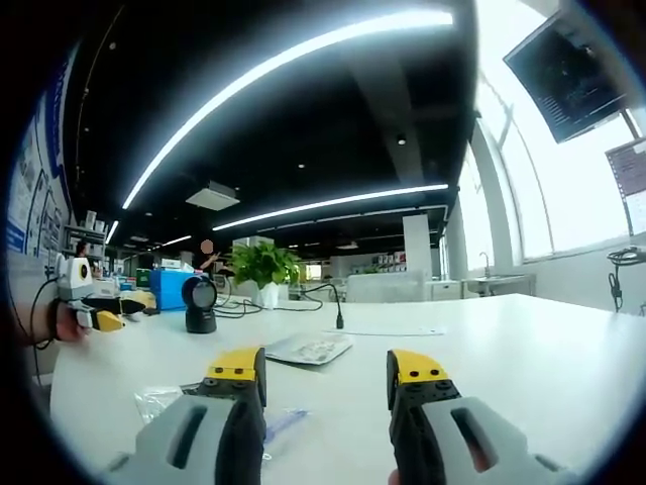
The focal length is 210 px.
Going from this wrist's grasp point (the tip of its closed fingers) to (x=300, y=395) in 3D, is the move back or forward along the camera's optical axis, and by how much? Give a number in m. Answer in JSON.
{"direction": "forward", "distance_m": 0.062}

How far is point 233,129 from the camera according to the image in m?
2.30

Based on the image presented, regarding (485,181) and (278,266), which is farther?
(485,181)

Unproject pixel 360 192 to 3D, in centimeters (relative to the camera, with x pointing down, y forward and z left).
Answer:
(-113.8, 415.8, -50.8)

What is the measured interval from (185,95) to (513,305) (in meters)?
3.13

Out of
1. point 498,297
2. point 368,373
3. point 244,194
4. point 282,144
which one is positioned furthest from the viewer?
point 244,194

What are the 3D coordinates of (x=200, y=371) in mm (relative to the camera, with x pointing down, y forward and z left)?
(164, 212, 182)

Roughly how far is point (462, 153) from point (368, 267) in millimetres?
3440

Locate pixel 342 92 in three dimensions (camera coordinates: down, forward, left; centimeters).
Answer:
(-172.5, 189.3, -8.0)

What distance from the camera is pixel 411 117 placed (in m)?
2.20

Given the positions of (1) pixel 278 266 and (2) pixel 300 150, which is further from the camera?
(2) pixel 300 150

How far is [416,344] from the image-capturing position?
1.146ft

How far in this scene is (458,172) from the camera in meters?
3.25

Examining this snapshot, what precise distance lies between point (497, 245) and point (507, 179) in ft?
2.40

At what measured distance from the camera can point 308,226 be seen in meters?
5.29

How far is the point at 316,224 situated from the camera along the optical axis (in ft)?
17.20

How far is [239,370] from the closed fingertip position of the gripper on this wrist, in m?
0.07

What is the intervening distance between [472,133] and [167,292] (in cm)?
319.2

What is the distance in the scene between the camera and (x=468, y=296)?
2.06 metres

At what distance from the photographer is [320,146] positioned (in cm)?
283.6

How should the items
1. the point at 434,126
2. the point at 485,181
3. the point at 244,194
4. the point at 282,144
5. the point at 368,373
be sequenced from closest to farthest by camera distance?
the point at 368,373, the point at 485,181, the point at 434,126, the point at 282,144, the point at 244,194

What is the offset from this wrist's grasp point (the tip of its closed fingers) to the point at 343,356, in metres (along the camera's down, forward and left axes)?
(0.119, 0.193, -0.002)

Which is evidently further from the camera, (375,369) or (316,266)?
(316,266)

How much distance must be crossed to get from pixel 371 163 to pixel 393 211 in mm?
1932

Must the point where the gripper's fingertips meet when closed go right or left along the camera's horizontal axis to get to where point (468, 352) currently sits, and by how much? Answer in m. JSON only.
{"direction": "right", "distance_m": 0.198}

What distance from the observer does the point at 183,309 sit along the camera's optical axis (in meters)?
0.62

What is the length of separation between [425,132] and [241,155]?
8.891 ft
